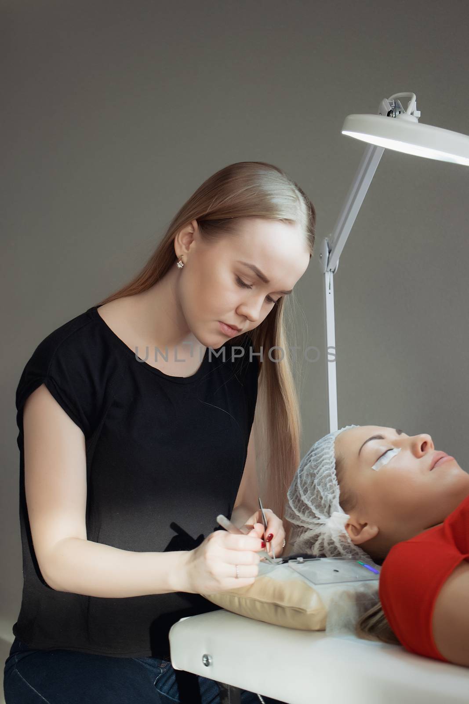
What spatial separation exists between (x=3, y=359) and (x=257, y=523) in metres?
2.25

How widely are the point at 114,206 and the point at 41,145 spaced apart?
549 millimetres

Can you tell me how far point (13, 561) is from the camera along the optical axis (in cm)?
293

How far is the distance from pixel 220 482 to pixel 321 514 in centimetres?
21

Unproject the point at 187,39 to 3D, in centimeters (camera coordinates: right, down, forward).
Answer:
(-18, -123, 259)

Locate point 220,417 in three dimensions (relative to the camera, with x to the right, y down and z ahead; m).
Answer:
(-0.03, 0.13, 1.30)

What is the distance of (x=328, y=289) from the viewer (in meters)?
1.49

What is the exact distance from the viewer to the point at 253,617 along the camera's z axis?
3.10 feet

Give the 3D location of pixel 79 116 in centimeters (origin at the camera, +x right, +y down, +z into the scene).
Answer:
(-69, -104, 292)

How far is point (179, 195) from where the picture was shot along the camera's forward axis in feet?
8.57

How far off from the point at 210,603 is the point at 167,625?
0.09 m

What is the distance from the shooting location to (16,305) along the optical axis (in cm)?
303

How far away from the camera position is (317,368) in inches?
90.1

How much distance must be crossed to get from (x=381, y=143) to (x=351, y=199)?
0.28 metres

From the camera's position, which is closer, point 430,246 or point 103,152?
point 430,246

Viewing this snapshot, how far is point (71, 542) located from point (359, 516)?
492mm

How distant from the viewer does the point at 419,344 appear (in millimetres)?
2004

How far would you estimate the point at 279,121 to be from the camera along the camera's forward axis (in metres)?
2.33

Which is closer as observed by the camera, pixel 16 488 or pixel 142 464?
pixel 142 464

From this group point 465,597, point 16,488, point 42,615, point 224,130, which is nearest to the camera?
point 465,597

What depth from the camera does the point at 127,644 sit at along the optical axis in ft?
3.60

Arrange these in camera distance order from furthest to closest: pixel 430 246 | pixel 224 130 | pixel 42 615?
pixel 224 130 → pixel 430 246 → pixel 42 615
